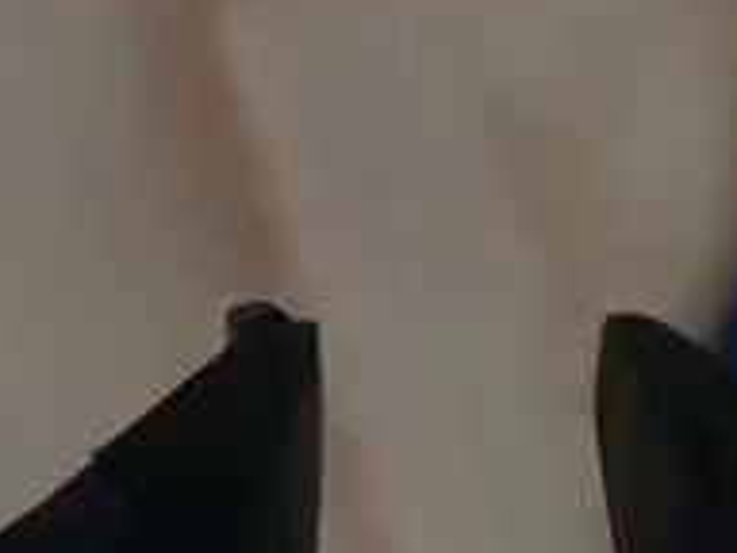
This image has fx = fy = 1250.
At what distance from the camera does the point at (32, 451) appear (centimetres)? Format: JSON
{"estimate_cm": 25.1}
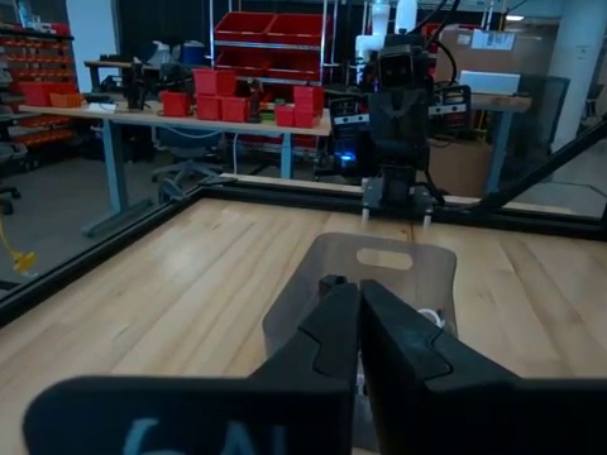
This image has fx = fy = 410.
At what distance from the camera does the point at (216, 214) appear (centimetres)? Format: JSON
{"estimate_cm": 72.0}
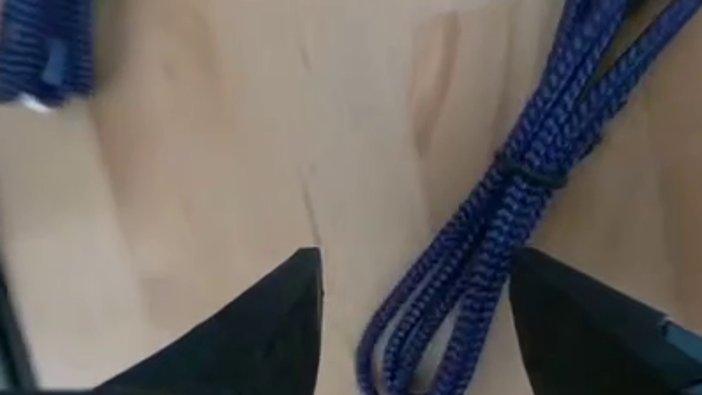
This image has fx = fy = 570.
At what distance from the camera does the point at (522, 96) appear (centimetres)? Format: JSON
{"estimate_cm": 11.3}
